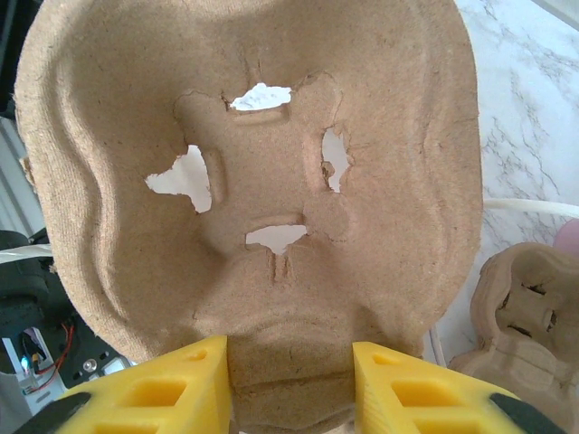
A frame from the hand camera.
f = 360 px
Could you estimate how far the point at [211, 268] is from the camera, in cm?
11.2 cm
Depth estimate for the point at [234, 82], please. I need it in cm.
10.7 cm
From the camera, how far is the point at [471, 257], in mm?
92 mm
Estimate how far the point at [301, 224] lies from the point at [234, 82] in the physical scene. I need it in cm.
5.2 cm
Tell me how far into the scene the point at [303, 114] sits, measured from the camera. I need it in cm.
11.8 cm
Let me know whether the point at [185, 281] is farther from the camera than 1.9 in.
yes
